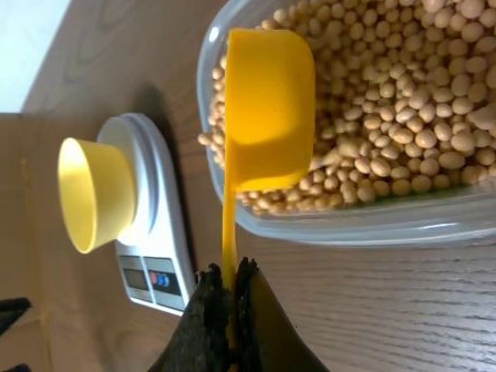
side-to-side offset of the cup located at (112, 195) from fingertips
10.4 cm left
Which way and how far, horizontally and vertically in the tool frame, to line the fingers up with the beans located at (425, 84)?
7.9 cm right; 4.4 cm up
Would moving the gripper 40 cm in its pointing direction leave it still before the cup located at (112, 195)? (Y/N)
N
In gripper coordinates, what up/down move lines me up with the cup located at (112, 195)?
9.0 cm down
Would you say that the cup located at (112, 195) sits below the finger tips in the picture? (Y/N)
N
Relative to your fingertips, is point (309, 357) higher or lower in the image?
lower
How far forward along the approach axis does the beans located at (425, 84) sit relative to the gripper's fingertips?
6.9 cm
